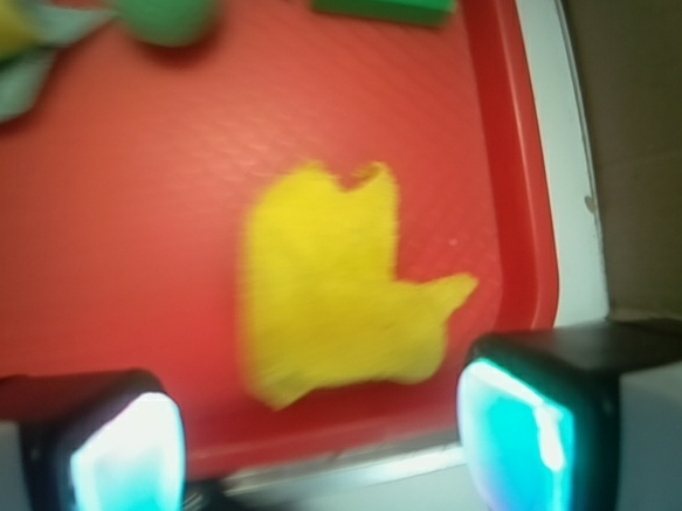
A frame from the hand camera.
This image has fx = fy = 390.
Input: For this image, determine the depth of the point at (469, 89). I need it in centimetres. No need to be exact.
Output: 21 centimetres.
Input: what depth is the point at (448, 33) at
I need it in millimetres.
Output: 212 millimetres.
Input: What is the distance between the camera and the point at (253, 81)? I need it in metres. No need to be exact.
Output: 0.19 metres.
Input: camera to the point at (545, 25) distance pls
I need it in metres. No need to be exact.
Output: 0.22 metres.
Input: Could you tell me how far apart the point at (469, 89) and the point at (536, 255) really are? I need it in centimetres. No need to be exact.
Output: 10 centimetres.
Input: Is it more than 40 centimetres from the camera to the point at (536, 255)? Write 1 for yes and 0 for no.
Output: 0
